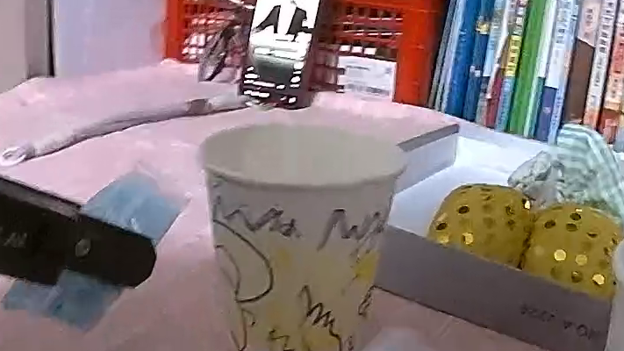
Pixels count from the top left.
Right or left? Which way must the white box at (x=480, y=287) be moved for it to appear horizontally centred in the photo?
left
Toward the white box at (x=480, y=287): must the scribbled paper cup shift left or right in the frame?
right
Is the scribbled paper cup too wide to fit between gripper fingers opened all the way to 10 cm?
nope
